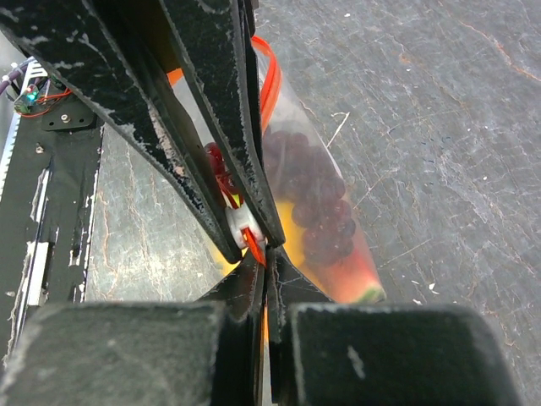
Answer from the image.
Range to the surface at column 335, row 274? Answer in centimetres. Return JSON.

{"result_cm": 35.0}

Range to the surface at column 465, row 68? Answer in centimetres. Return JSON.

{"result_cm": 47.3}

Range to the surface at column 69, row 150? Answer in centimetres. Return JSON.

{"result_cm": 42.6}

